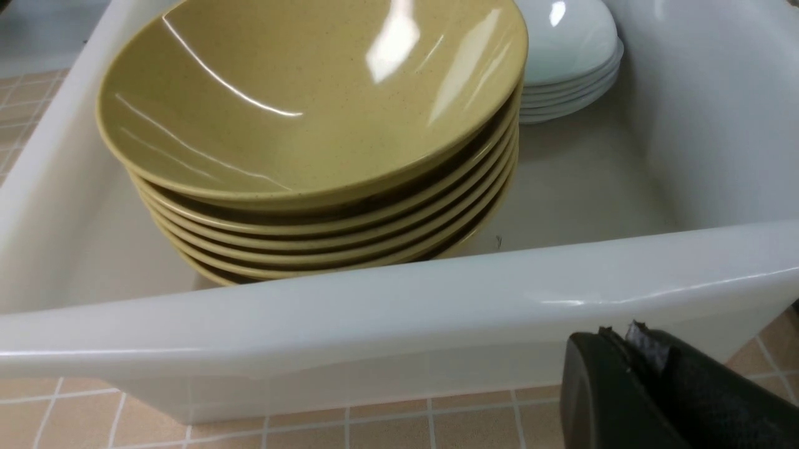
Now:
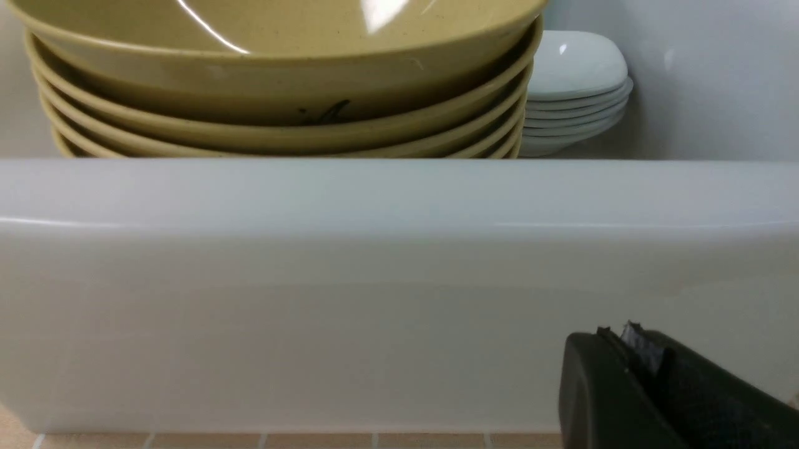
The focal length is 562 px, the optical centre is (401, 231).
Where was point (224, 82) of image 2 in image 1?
[287, 201]
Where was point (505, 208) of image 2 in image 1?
[494, 297]
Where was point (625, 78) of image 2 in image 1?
[615, 45]
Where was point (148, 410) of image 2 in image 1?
[264, 405]
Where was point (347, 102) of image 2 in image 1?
[376, 196]
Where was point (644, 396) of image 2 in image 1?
on the gripper
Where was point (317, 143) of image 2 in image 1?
[358, 226]
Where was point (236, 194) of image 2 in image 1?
[317, 306]
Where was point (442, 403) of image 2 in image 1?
[474, 378]
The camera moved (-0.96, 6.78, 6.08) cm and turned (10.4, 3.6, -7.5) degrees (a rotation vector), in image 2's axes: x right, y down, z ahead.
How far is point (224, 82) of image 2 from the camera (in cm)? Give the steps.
Match in image 1: (287, 201)
Lens distortion: small
With the camera's turn undone = (287, 201) rotated by (-10.4, -3.6, 7.5) degrees = (247, 286)
Disparity in y = 286 - 82 = 204 px
Pixels from centre = 286 - 231 = 55 px
Depth = (focal length × move down - pixels from centre × move ahead) / disparity = (562 × 6.78 - 55 × 6.08) / 204 = (3810.36 - 334.4) / 204 = 3475.96 / 204 = 17.0 cm
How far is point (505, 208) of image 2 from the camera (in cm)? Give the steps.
Match in image 1: (494, 297)
Lens distortion: small
With the camera's turn undone = (494, 297) rotated by (-10.4, -3.6, 7.5) degrees = (445, 412)
Disparity in y = 412 - 208 = 204 px
Pixels from centre = 412 - 231 = 181 px
Depth = (focal length × move down - pixels from centre × move ahead) / disparity = (562 × 6.78 - 181 × 6.08) / 204 = (3810.36 - 1100.48) / 204 = 2709.88 / 204 = 13.3 cm
